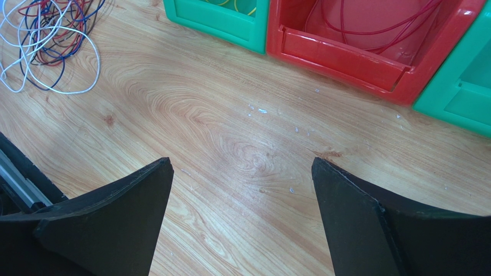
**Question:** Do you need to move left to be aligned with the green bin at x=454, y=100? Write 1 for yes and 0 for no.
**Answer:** 0

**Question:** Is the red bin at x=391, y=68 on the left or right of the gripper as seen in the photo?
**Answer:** right

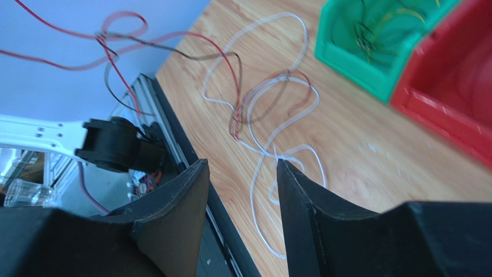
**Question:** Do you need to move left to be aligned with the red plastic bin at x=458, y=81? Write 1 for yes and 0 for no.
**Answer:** 0

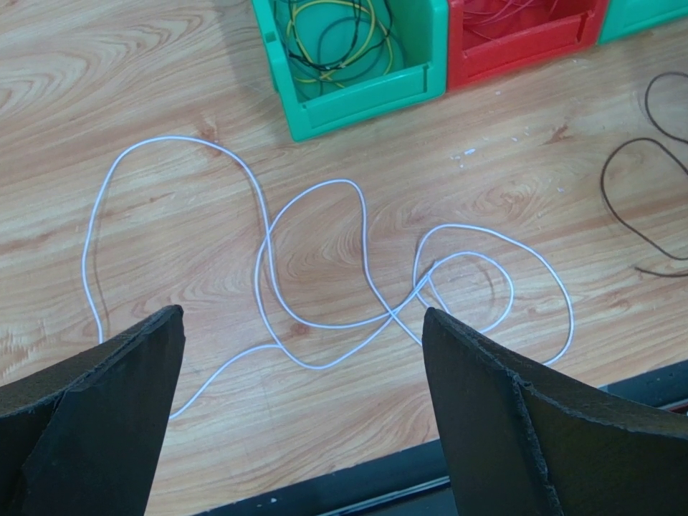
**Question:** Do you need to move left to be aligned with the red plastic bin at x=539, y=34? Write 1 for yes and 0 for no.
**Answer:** 0

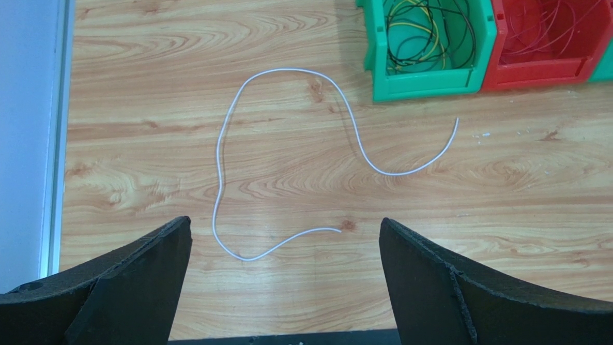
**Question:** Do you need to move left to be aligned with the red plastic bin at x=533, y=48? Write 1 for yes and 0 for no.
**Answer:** 0

